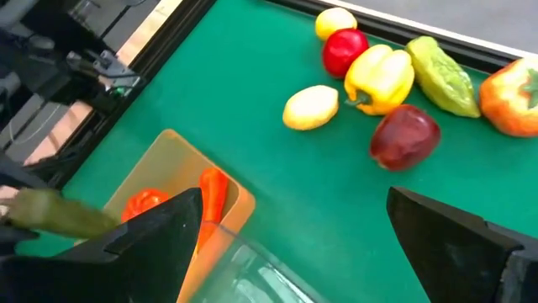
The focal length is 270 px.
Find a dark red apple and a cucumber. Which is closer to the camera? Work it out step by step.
Dark red apple: pixel (406, 137), depth ≈ 29.9 cm
Cucumber: pixel (51, 214), depth ≈ 22.4 cm
Compare the depths: 22.4 < 29.9
Answer: cucumber
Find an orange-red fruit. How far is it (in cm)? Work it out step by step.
Location: (513, 100)
Edge pixels: (508, 65), (508, 134)
Size in pixels = 134 - 65 = 69 px
Actual size ≈ 7.3 cm
Distance from the camera = focal length × actual size / size in pixels = 270 × 7.3 / 69 = 28.6 cm
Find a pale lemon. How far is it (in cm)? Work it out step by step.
Location: (311, 107)
Edge pixels: (282, 117), (338, 99)
Size in pixels = √((338 - 282)² + (117 - 99)²) = 59 px
Actual size ≈ 8.0 cm
Distance from the camera = focal length × actual size / size in pixels = 270 × 8.0 / 59 = 36.6 cm
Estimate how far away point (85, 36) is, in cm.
73.4
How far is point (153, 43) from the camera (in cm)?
63.1
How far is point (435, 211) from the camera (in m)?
0.081
